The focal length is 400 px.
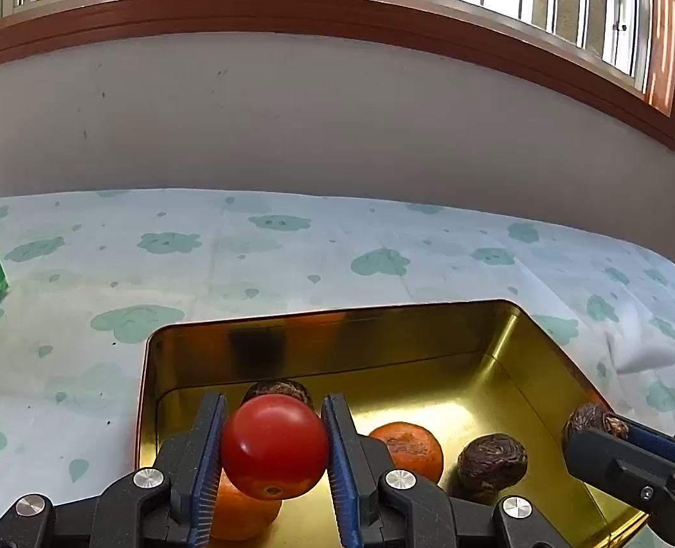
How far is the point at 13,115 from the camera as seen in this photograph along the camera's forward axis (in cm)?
47.5

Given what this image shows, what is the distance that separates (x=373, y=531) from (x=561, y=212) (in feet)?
2.605

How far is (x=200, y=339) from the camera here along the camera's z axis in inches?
7.69

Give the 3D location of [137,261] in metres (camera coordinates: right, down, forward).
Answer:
(-0.180, -0.013, 0.325)

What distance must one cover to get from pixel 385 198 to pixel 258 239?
32.0 centimetres

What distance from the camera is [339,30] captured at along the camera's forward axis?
504mm

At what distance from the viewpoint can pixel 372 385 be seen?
242mm

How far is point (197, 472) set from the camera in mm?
76

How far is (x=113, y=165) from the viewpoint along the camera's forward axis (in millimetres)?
559

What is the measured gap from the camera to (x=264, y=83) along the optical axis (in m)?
0.538

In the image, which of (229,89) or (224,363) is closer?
(224,363)

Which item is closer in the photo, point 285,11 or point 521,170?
point 285,11

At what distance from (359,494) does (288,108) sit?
1.890ft

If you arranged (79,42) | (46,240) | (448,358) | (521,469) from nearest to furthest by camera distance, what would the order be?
(521,469)
(448,358)
(46,240)
(79,42)

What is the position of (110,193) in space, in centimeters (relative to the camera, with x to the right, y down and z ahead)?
(-29.4, -11.3, 45.3)

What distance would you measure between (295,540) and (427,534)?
11.5 centimetres

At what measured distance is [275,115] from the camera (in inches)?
22.21

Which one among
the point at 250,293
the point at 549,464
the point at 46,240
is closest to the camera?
the point at 549,464

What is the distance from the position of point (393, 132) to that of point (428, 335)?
43.4 cm

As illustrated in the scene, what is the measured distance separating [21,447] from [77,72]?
1.918 ft

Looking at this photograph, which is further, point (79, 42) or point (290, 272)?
point (79, 42)

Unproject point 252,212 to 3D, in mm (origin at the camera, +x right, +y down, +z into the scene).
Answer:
(-96, -71, 445)

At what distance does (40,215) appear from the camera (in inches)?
14.92
